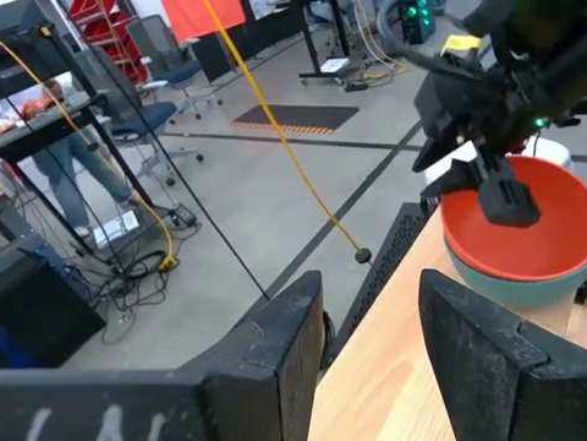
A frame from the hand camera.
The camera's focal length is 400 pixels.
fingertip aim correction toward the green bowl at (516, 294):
right 0.154 m, then down 0.131 m
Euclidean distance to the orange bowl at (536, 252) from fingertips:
0.364 m
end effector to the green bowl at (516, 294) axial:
0.227 m
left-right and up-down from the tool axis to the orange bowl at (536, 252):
right 0.196 m, then down 0.114 m
